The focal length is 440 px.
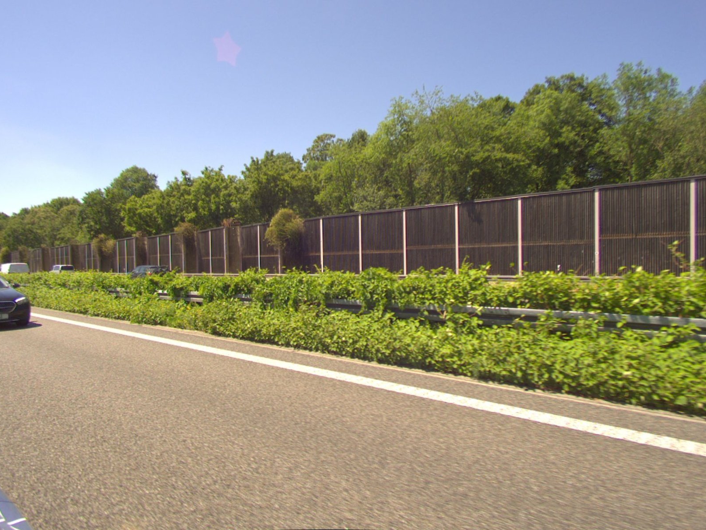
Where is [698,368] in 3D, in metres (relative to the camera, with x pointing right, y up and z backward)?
(3.88, -1.13, -5.18)

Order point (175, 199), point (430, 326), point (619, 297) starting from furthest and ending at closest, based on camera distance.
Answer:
point (175, 199)
point (430, 326)
point (619, 297)

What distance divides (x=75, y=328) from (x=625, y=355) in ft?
38.7

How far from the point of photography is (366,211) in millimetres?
35181

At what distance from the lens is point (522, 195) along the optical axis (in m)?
30.2

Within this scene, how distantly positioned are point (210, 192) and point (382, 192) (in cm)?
2136

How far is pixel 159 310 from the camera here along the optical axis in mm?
12629

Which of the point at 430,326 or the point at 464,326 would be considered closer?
the point at 464,326

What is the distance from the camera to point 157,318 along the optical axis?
37.8ft

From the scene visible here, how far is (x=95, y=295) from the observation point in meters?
15.8

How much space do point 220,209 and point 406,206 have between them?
22.1 metres

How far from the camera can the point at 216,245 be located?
1787 inches

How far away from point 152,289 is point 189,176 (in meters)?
43.6

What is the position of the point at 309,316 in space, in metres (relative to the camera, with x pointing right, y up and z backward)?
(-0.85, -0.95, -8.41)

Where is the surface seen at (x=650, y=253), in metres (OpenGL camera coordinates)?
(14.93, 0.56, -22.98)

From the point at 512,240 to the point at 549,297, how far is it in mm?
21433

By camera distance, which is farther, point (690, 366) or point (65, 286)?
point (65, 286)

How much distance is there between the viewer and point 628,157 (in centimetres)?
3880

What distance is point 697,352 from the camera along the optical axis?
5357 millimetres

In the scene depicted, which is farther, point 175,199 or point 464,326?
point 175,199

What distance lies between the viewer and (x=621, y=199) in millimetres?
23638

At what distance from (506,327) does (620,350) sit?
1.95m

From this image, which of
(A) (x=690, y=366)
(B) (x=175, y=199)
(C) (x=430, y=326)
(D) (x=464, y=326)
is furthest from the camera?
(B) (x=175, y=199)
